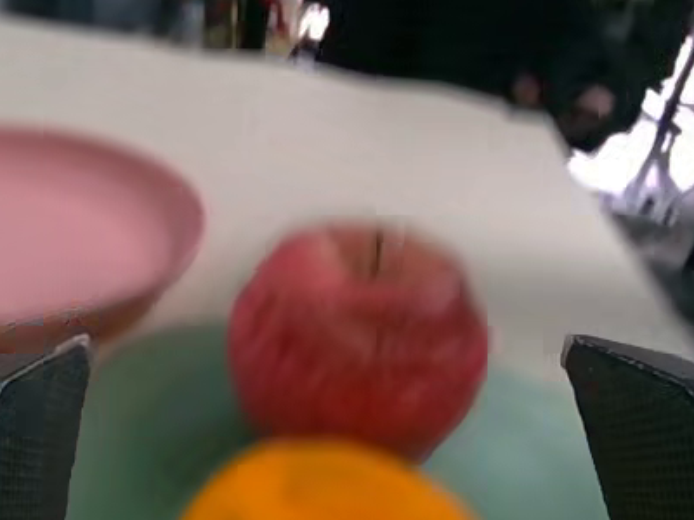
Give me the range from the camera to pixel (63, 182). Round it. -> 0.36 m
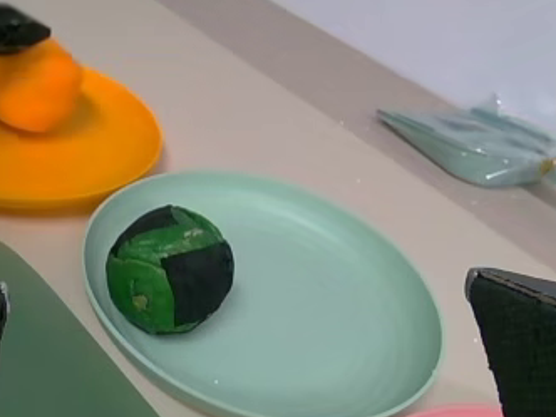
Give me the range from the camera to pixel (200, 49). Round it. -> 0.67 m
